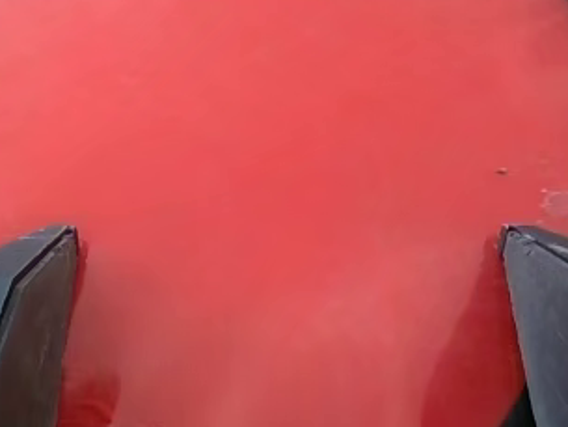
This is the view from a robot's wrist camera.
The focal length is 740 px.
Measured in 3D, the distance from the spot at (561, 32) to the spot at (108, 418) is 113 mm.
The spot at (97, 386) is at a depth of 120 mm.
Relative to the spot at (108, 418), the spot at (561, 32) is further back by 31 mm.
